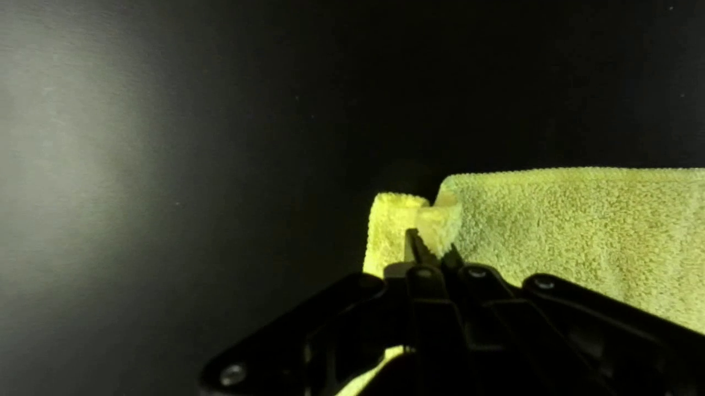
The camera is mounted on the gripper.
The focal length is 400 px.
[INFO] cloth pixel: 578,236
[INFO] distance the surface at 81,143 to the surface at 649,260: 25.7 centimetres
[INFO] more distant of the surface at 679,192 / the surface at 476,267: the surface at 679,192
